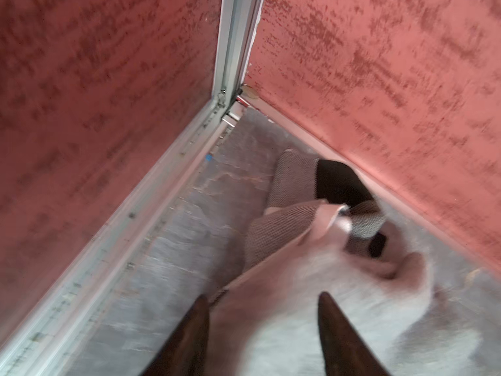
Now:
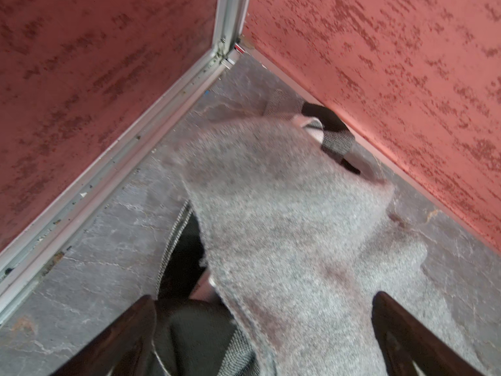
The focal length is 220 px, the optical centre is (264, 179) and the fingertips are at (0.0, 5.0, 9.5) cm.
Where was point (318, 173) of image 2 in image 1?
[365, 309]
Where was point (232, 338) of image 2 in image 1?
out of view
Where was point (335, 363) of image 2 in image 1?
out of view
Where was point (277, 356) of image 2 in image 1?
out of view
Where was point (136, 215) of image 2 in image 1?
[127, 337]
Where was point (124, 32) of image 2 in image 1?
[103, 131]
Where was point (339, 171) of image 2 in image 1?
[386, 297]
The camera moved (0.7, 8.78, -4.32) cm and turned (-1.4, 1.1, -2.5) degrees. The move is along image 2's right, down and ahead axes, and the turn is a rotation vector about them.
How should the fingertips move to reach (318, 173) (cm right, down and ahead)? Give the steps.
Same point in image 1: (365, 309)
Lens distortion: small
Corrected for the turn = (365, 309) rotated by (1.4, -1.1, 2.5) degrees = (353, 305)
Shift in y = 305 − 173 = 132 px
Pixels from centre = 305 − 179 = 126 px
Depth = (focal length × move down − pixels from centre × move ahead) ÷ shift = (220 × 8.78 − 126 × (-4.32)) ÷ 132 = (1931.6 − (-544.32)) ÷ 132 = 2475.92 ÷ 132 = 18.8 cm
Right of the camera = (x − centre x) × depth ÷ focal length = (318 − 264) × 18.8 ÷ 220 = 4.6 cm
Down from the camera = (y − centre y) × depth ÷ focal length = (173 − 179) × 18.8 ÷ 220 = -0.5 cm
From the fingertips = (right, down, depth) − fingertips = (4.6, -0.5, 18.8) − (0.0, 5.0, 9.5) = (4.6, -5.5, 9.3) cm
Between the fingers? no
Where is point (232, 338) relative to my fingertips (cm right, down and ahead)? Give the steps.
Same point in image 1: out of view, so can't triangulate
Depth by eye ≈ 18.7 cm
Right of the camera ≈ -2.7 cm
Down from the camera ≈ 12.7 cm
From the fingertips = (right, down, depth) − fingertips = (-2.7, 12.7, 18.7) − (0.0, 5.0, 9.5) = (-2.7, 7.7, 9.2) cm
Between the fingers? no
